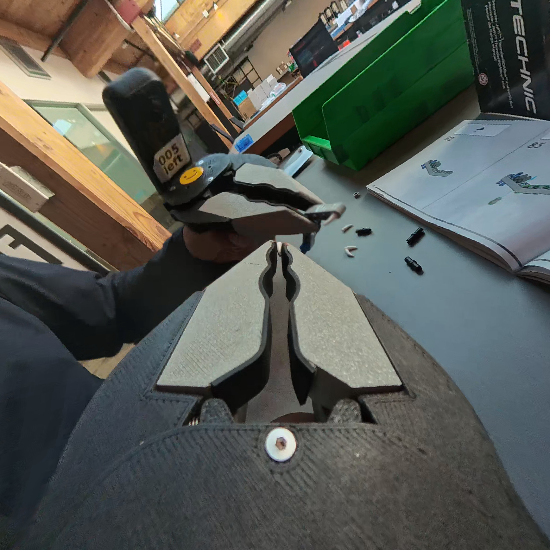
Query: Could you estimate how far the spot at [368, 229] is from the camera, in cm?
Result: ~25.5cm.
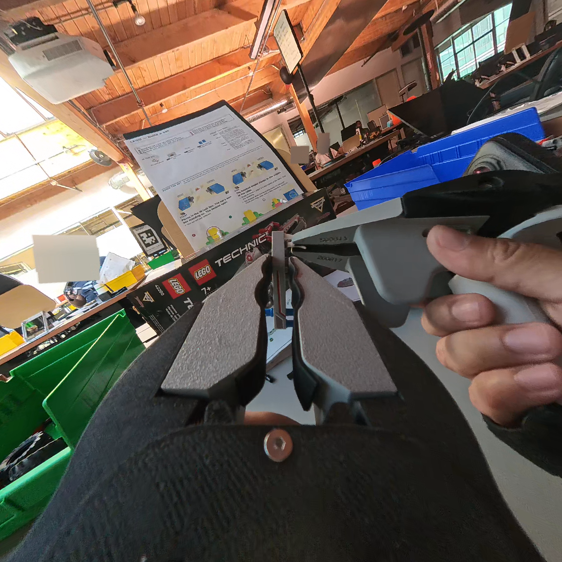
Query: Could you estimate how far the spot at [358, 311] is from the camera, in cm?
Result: ~9.1cm.
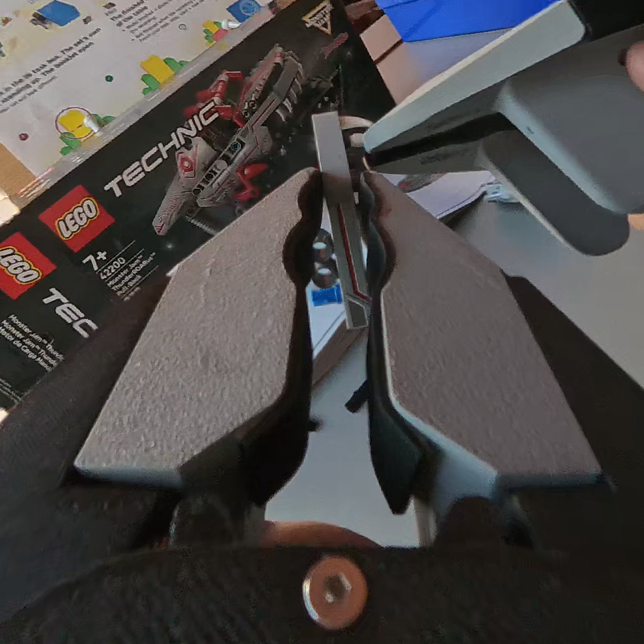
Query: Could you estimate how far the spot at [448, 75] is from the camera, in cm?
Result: ~13.2cm.
